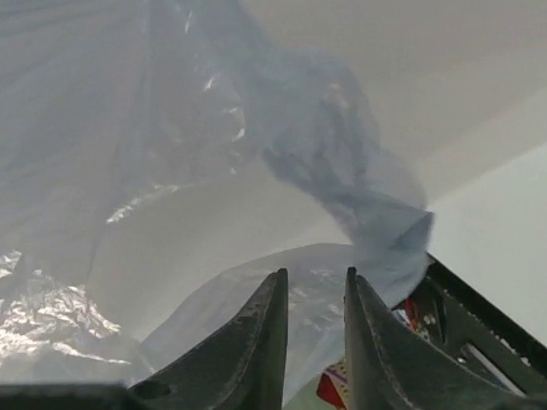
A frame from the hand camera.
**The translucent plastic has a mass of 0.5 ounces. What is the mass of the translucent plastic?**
The translucent plastic has a mass of 0.5 ounces.

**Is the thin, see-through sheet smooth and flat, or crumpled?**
Crumpled

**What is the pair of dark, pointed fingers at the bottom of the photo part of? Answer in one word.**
Gripper

**How far should I advance the hand so its fingertips are level with the spot located at (486, 30)? Use inches. Leave out the unit.**
4.1

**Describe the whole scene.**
A wrinkled, translucent bluish plastic sheet or bag spreads over a pale surface, with shiny highlights at the lower left. Two dark gripper fingers point up from the bottom edge. At the lower right there is a dark-edged area holding partly hidden items, some of them red.

**what's the side-to-side gap from the fingers to the spot located at (486, 30)
Use inches. Leave out the unit. Positive means right.**
+2.6

